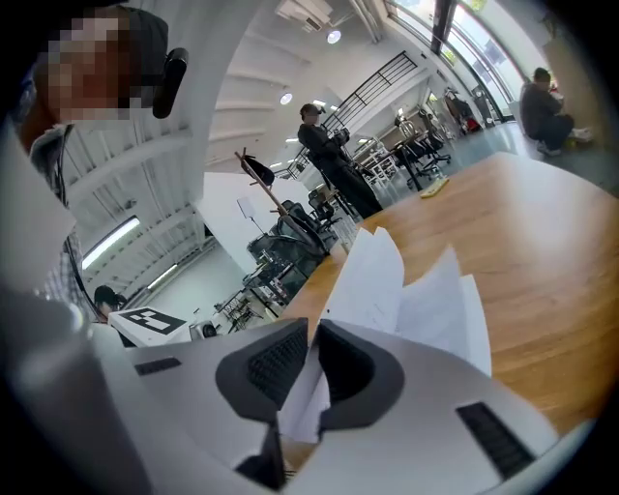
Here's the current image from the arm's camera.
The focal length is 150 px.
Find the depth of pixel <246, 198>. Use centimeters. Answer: 263 cm
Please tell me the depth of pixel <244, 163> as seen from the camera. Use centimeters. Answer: 94 cm
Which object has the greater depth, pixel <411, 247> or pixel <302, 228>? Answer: pixel <302, 228>
